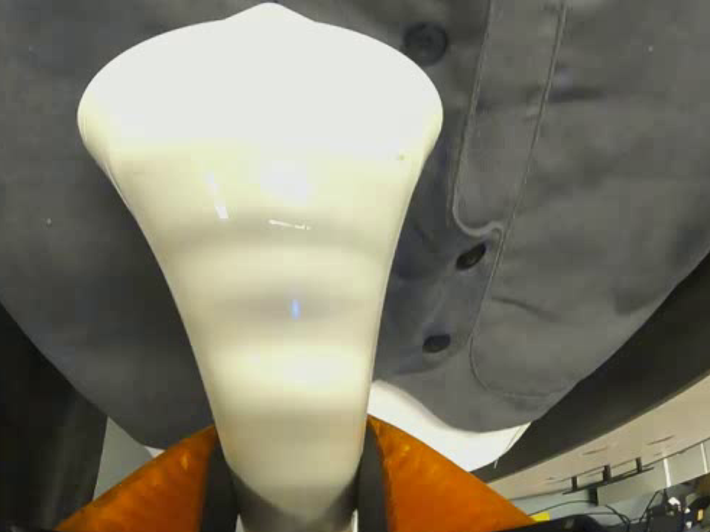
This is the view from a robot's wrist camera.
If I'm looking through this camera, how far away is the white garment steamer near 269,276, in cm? 11.1 cm.
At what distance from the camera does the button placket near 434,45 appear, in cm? 13.9 cm.
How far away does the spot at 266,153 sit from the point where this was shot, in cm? 10.6 cm.
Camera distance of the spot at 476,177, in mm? 187 mm.
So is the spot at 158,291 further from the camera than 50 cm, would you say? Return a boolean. False
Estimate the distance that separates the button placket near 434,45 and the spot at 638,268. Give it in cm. 18.8 cm.
